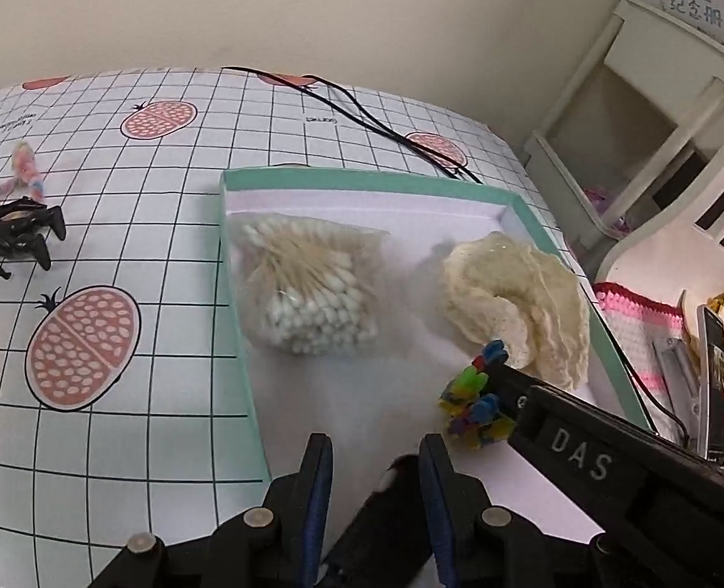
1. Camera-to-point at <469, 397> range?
169 millimetres
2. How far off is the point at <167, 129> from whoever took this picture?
266 millimetres
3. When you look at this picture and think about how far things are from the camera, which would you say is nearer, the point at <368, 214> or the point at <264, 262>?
The point at <264, 262>
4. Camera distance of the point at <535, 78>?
443 millimetres
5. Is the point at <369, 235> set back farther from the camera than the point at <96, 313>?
Yes
